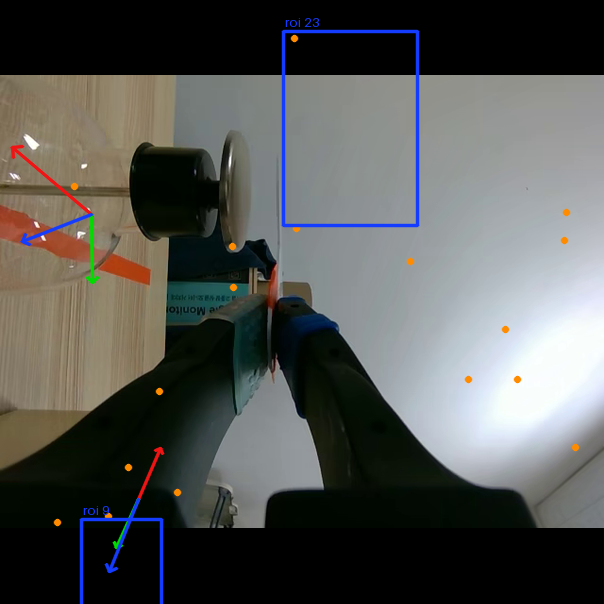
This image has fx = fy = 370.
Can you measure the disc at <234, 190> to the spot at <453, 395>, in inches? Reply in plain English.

About 61.3 in.

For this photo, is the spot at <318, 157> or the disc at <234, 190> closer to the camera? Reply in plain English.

The disc at <234, 190> is nearer.

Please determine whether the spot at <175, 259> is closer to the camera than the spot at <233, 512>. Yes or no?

yes

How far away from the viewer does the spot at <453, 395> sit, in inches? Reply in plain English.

The camera is 59.0 in from the spot at <453, 395>.

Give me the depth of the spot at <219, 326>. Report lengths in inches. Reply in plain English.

It's about 3.9 in away.

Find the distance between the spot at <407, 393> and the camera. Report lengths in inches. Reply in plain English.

Close to 59.1 in.

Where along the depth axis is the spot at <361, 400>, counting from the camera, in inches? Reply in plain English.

Somewhere near 2.9 in.

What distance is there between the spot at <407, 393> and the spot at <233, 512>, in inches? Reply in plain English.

51.0 in

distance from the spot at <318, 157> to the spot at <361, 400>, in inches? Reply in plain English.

Close to 36.7 in.

